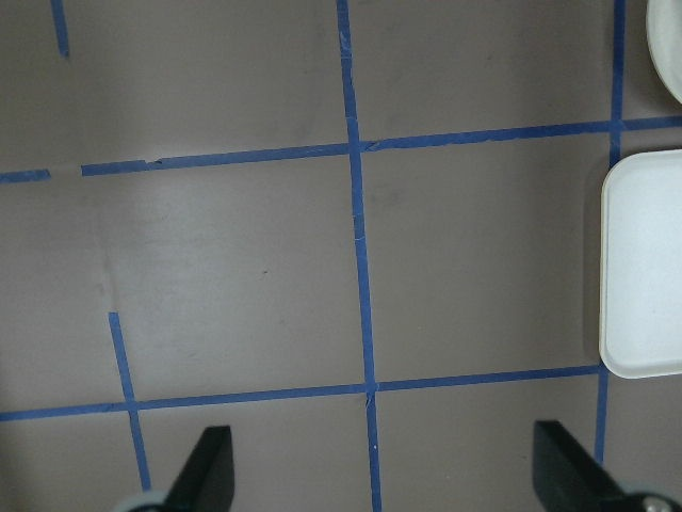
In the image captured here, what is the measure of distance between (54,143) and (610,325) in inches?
21.99

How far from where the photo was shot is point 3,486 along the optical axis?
535 mm

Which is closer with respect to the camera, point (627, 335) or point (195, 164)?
point (195, 164)

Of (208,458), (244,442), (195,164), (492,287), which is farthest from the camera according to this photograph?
(244,442)

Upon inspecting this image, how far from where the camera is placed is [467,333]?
49.7cm

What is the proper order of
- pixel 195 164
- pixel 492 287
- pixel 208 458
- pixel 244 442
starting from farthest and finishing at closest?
1. pixel 244 442
2. pixel 492 287
3. pixel 195 164
4. pixel 208 458

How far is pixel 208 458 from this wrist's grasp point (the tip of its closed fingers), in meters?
0.06

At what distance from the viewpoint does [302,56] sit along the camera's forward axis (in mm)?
435

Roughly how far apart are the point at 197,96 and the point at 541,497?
16.23 inches

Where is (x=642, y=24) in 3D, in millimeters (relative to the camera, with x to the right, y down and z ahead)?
(261, -202, 429)

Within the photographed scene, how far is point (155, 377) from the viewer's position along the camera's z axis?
50.6 centimetres

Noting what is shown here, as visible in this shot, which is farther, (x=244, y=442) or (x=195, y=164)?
(x=244, y=442)

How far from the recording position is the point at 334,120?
1.469 feet

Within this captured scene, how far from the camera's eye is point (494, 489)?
0.54m

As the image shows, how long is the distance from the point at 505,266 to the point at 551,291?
5.4 cm

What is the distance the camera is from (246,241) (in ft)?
1.55

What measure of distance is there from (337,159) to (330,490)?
353 mm

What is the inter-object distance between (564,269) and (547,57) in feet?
0.65

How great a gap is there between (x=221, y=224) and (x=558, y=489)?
0.39 meters

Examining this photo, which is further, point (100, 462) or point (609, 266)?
point (100, 462)

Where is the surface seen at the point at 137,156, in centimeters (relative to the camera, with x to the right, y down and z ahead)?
(-18.8, -9.1, 45.4)

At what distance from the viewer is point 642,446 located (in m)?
0.53

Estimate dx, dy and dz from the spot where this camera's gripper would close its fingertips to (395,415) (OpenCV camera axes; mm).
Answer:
(43, 109, 358)

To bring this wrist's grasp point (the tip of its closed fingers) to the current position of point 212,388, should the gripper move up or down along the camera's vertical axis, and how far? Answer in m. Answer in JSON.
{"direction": "down", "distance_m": 0.079}

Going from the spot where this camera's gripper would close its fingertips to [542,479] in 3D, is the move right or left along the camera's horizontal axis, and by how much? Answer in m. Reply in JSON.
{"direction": "right", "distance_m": 0.044}

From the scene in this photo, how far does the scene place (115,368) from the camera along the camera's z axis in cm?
50.3

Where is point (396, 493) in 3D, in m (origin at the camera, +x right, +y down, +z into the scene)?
(0.059, 0.259, 0.541)
